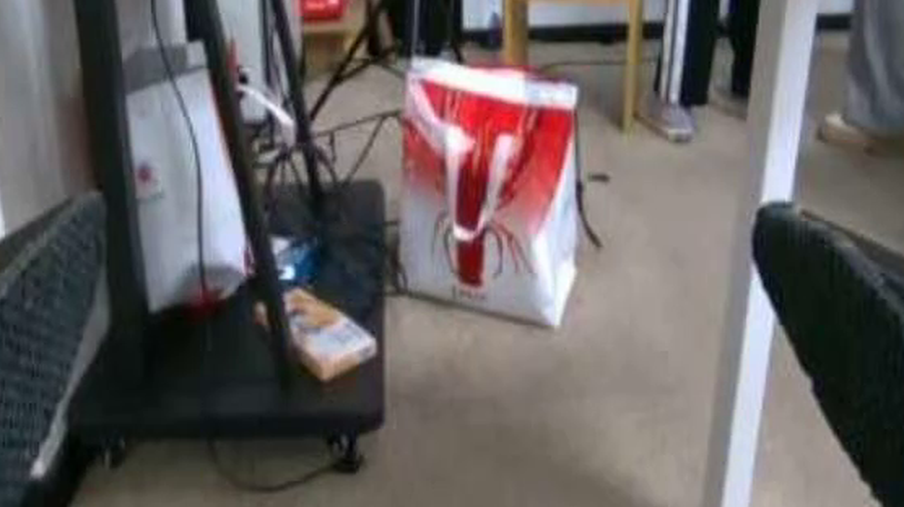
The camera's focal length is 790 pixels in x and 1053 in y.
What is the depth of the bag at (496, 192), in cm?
132.9
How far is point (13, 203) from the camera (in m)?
0.924
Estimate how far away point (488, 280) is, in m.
1.336
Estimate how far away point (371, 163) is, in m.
1.926
